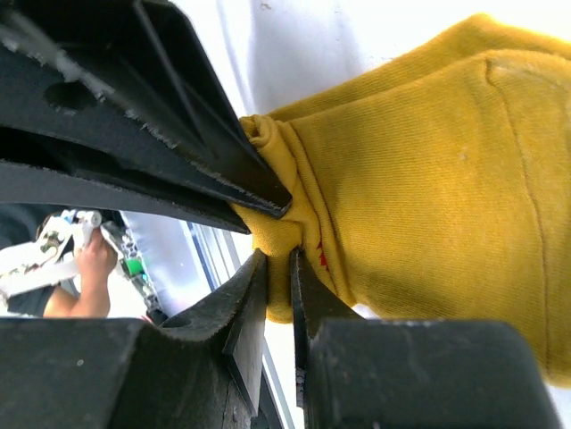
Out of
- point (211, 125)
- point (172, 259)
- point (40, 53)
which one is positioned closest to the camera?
point (40, 53)

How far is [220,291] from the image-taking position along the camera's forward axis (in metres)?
0.10

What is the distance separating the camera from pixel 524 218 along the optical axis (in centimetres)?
7.9

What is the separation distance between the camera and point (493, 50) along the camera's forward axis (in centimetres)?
7.3

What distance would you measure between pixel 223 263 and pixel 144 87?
0.674 feet

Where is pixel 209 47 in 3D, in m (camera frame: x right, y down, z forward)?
(-0.043, -0.085, 0.180)

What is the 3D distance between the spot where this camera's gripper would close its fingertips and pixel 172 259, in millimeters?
328

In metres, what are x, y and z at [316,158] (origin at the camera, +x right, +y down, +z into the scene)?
(0.009, -0.020, 0.131)

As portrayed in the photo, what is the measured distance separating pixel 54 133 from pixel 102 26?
0.119ft

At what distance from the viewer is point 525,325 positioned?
87 mm

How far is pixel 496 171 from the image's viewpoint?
81 millimetres

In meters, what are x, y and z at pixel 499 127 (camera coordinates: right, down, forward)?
(0.046, -0.019, 0.077)

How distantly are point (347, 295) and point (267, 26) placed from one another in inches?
4.40

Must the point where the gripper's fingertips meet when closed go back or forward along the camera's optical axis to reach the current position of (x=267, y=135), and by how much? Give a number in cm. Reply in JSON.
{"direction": "back", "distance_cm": 2.1}

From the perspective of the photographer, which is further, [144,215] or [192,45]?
[144,215]

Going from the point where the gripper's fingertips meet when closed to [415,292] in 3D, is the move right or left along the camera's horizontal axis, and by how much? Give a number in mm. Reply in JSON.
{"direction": "right", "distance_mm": 46}

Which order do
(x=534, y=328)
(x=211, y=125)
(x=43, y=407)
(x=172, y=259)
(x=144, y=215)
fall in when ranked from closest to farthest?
(x=43, y=407) < (x=534, y=328) < (x=211, y=125) < (x=172, y=259) < (x=144, y=215)

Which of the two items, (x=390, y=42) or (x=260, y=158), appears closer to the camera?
(x=390, y=42)

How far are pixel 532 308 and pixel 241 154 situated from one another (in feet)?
0.30

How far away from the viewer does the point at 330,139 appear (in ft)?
0.40

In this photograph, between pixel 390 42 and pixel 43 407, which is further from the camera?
pixel 390 42

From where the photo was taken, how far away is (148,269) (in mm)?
676

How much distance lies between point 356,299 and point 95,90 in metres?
0.12

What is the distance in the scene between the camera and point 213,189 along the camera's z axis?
10.8 cm

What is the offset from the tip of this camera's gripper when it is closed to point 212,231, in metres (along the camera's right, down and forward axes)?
(-0.059, -0.003, 0.132)

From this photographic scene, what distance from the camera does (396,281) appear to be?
0.12 metres
